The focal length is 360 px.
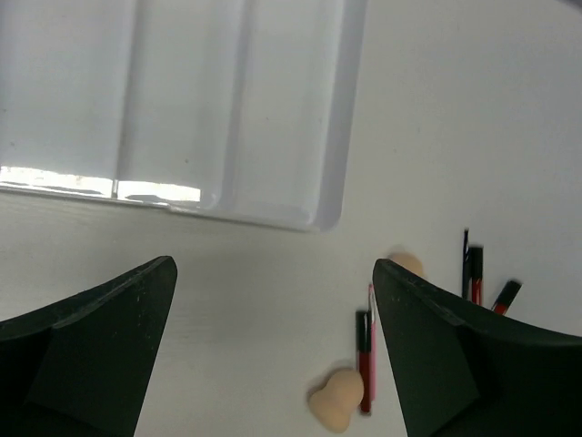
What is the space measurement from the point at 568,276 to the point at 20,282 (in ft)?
2.07

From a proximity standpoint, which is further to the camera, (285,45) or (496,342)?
(285,45)

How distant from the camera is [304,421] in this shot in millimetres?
330

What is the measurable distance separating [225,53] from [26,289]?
9.02 inches

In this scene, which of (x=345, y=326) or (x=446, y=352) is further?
(x=345, y=326)

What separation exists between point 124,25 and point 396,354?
279mm

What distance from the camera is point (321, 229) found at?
1.082 feet

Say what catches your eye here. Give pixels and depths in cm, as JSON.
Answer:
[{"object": "red pencil", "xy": [364, 360], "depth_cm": 35.2}]

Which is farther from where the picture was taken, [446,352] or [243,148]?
[243,148]

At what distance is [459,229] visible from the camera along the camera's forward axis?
40.4 centimetres

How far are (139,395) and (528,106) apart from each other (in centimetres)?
53.1

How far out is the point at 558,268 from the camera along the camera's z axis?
48.4 cm

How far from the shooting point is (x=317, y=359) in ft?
1.10

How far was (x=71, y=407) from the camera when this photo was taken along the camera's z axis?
0.258 ft

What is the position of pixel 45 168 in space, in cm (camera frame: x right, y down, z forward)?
(-16.5, -3.8, 24.0)

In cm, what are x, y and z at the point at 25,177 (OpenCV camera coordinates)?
(-17.5, -3.2, 23.5)

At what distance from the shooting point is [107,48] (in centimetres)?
25.2

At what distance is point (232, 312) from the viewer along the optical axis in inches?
11.79
